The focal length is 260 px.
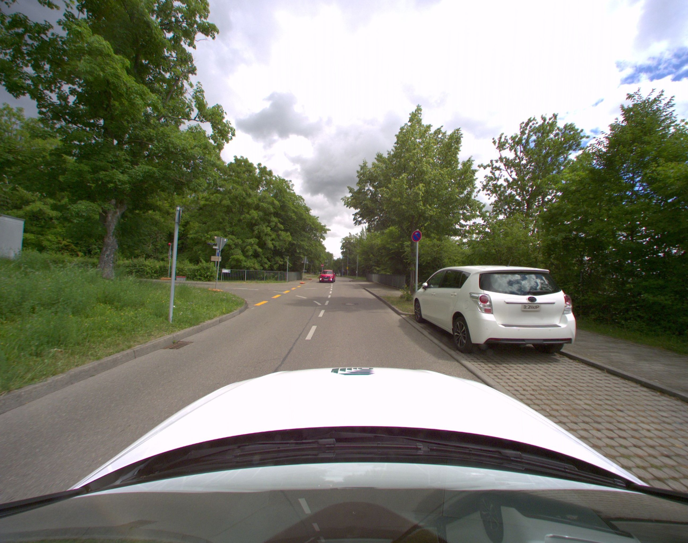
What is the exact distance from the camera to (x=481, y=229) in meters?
11.9

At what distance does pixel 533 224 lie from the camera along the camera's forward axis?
10588 millimetres

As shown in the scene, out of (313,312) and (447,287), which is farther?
(313,312)

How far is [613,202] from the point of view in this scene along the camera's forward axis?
6725mm

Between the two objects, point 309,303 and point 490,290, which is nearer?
point 490,290

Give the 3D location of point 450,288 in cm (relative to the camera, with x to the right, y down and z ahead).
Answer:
(214, 38, 544)

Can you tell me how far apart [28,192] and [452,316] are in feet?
44.7

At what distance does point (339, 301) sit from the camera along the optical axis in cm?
1300

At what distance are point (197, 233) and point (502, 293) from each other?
93.2 ft

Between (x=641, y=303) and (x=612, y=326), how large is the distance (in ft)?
2.63

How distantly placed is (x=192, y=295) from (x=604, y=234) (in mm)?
13848

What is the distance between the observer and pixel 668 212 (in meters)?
5.44

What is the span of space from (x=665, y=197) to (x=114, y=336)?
11.5 m

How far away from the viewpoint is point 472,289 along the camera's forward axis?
4.48 metres

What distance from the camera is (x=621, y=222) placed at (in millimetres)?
6262

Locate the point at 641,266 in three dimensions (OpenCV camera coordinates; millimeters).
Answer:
(7180, -90, 6307)

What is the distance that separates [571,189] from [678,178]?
2979mm

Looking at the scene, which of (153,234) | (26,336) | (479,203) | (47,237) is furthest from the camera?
(47,237)

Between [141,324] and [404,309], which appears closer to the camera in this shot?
[141,324]

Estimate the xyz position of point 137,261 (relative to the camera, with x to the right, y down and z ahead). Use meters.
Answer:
(-17.38, -0.69, 21.20)

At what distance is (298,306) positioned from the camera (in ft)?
36.1

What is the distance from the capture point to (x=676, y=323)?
5.59 metres

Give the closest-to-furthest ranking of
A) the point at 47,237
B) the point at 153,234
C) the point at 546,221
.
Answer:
1. the point at 546,221
2. the point at 153,234
3. the point at 47,237
